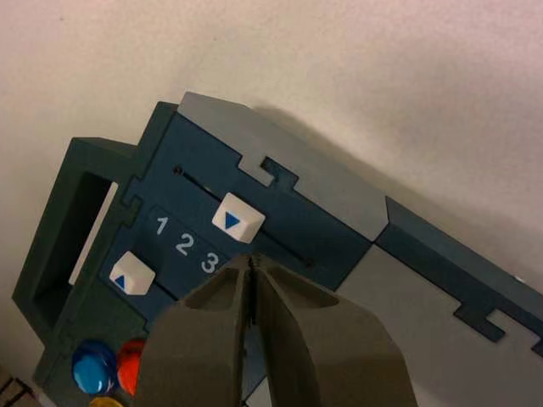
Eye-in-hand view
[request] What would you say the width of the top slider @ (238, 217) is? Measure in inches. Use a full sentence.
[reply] A grasp on the top slider @ (238, 217) requires a jaw opening of about 0.7 inches.
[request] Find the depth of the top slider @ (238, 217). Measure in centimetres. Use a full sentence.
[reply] The z-distance from the camera to the top slider @ (238, 217) is 14.1 centimetres.
